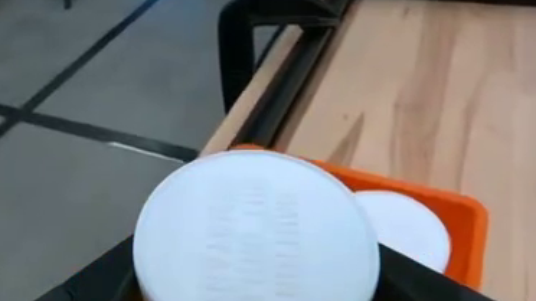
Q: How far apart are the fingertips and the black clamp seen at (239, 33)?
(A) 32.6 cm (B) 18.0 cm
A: (A)
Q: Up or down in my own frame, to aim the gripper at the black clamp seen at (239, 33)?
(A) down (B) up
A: (B)
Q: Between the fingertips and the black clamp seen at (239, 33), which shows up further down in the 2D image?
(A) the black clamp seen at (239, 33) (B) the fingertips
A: (B)
